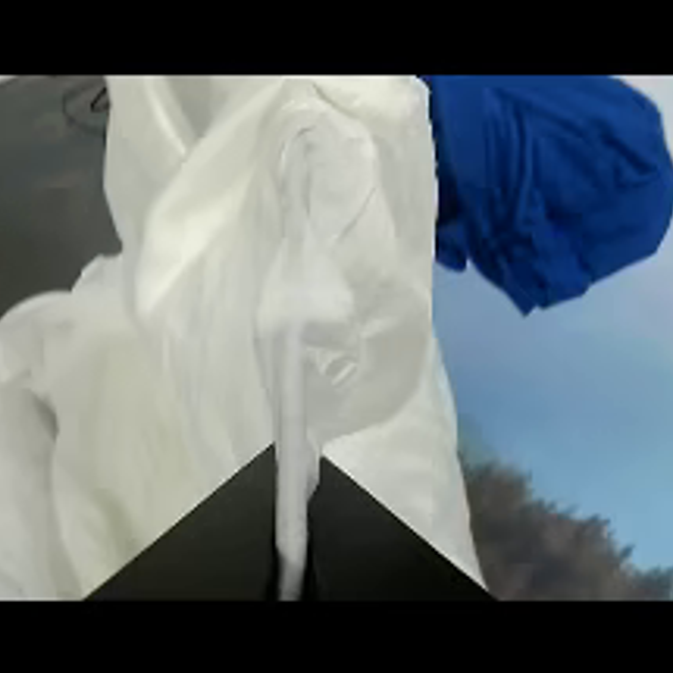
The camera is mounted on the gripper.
From the lens, the spot at (493, 514) is about 53.9 cm away.
From the viewpoint of this photo, the spot at (64, 580) is 50.8 cm away.
Checking the spot at (539, 123) against the spot at (73, 161), the one with less depth is the spot at (539, 123).
The spot at (98, 123) lies at roughly 94.2 cm from the camera.
The straight-line distance between the spot at (539, 123) and the spot at (98, 123) is 55.8 cm.
The spot at (662, 339) appears at a camera distance of 62.3 cm.
The camera sees the spot at (67, 323) at a depth of 63.6 cm.
The straight-line distance between the spot at (73, 161) and the spot at (67, 323) is 34.3 cm.
